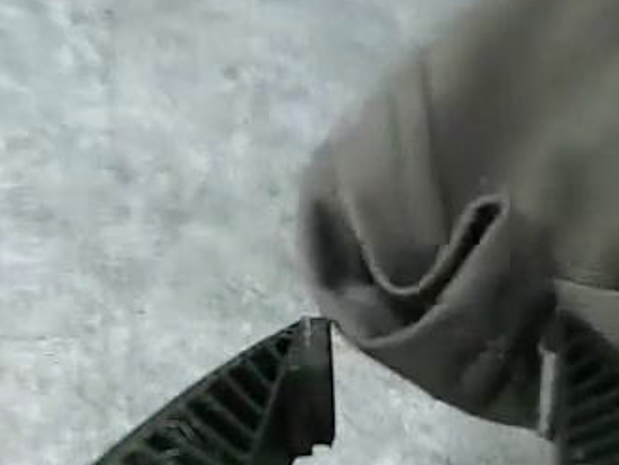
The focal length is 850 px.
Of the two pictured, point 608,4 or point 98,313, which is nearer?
point 608,4

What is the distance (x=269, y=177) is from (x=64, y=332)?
0.201 ft

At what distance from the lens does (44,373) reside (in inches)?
8.17

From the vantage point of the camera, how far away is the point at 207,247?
194 mm

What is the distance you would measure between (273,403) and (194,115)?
91 mm

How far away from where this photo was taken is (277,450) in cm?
11.4

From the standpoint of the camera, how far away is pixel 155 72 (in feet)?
0.610

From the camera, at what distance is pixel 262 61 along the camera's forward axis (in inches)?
7.17

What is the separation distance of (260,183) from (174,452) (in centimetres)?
9.6

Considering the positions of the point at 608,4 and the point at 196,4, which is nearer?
the point at 608,4

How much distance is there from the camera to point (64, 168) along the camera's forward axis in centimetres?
19.4

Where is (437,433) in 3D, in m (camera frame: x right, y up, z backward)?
(0.029, -0.046, -0.197)

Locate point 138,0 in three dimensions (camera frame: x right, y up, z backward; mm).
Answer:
(-36, 49, -182)

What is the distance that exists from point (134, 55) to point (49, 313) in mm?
64

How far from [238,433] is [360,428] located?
98 millimetres

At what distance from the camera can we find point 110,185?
19.4 cm

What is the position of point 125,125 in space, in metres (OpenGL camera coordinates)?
(-0.040, 0.024, -0.190)

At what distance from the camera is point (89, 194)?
0.639 feet

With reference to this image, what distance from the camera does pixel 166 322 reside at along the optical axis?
0.200 metres
